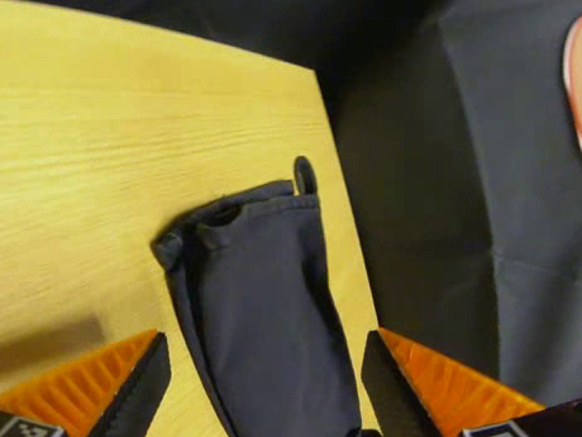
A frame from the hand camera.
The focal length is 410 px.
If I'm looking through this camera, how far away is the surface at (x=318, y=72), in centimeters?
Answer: 51.9
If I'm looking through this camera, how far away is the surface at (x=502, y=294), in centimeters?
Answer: 48.9
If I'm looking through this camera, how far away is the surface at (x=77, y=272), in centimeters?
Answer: 17.6
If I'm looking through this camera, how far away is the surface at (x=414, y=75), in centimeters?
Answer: 45.4
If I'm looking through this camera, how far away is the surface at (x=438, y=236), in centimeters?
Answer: 50.6
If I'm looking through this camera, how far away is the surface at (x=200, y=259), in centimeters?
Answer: 23.8
